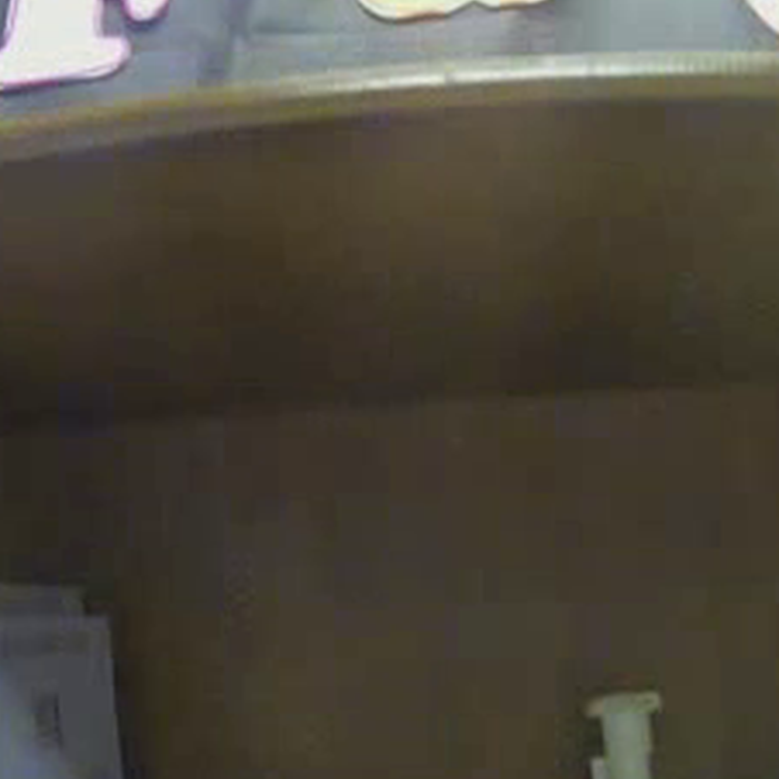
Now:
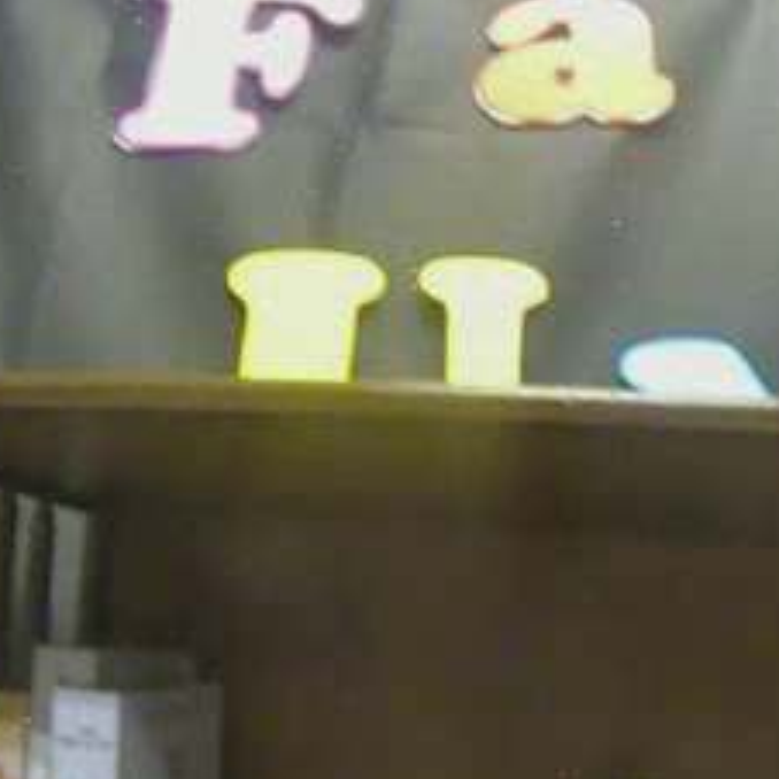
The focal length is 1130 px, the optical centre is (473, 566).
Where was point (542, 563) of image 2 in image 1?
[472, 437]
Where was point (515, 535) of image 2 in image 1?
[439, 407]
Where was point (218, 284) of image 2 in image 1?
hidden
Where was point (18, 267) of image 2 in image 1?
out of view
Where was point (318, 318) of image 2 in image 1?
hidden
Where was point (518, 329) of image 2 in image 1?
hidden
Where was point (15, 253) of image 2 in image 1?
out of view
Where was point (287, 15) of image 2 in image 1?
out of view
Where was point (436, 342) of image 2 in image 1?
hidden
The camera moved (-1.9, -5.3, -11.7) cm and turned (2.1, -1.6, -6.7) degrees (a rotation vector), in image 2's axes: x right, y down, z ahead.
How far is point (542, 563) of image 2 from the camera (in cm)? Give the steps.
Match in image 1: (472, 437)
Lens distortion: too large to triangulate
Depth by eye ≈ 70.9 cm
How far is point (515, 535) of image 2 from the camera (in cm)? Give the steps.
Match in image 1: (439, 407)
Lens distortion: too large to triangulate
Depth by eye ≈ 71.1 cm
